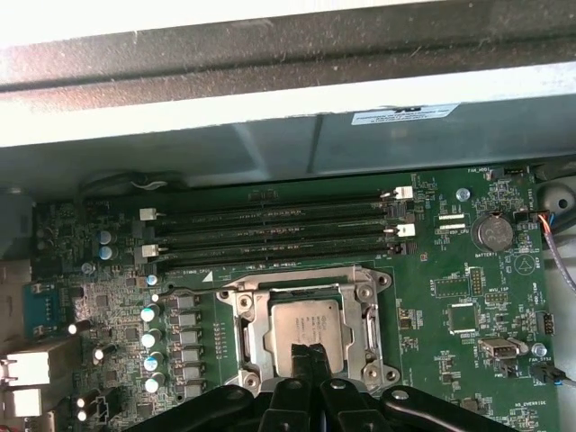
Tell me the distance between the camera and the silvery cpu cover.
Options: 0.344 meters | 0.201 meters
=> 0.201 meters
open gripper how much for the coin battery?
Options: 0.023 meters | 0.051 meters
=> 0.023 meters
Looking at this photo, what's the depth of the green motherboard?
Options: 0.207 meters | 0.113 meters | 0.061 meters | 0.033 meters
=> 0.207 meters
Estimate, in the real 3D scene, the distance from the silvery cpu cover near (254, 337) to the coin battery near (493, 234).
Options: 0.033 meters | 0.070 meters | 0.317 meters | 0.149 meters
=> 0.149 meters
